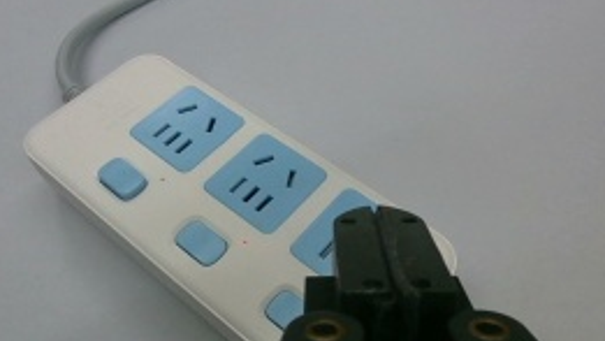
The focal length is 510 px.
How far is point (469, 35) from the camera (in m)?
0.280
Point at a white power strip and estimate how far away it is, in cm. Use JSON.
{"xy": [219, 200], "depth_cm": 18.3}
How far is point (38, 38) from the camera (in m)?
0.273
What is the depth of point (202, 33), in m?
0.276
